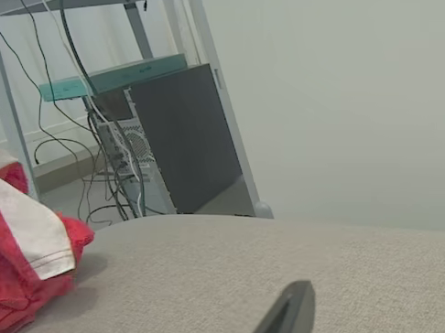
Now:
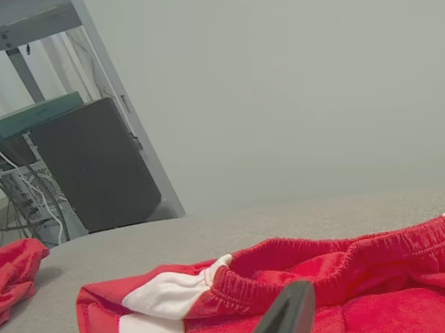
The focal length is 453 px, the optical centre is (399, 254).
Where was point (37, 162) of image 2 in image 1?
[132, 118]
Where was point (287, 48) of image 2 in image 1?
[395, 43]
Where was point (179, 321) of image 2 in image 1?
out of view
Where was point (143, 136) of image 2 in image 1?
[230, 115]
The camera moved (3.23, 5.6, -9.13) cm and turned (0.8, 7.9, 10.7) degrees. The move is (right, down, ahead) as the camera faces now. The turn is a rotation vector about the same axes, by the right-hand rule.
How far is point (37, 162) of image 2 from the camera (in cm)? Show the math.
Same point in image 1: (132, 118)
Lens distortion: too large to triangulate
Depth: about 130.2 cm
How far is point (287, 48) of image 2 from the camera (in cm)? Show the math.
Same point in image 1: (395, 43)
Lens distortion: small
Corrected for the turn = (395, 43) rotated by (-0.8, -7.9, -10.7) degrees = (293, 57)
Shift in y = 57 - 48 = 9 px, too small to triangulate
Depth: about 73.5 cm
